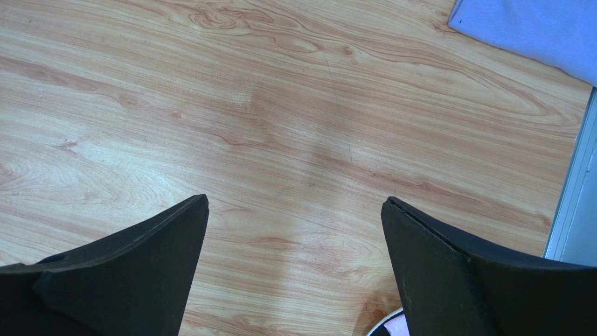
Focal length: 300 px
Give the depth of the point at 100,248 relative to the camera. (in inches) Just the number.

3.3

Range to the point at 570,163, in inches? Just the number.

12.6

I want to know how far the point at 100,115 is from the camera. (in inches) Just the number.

11.6

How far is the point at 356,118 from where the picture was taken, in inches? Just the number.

12.1

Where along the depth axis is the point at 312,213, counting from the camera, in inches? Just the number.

12.2

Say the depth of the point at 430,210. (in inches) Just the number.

12.4

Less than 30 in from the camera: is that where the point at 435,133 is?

yes

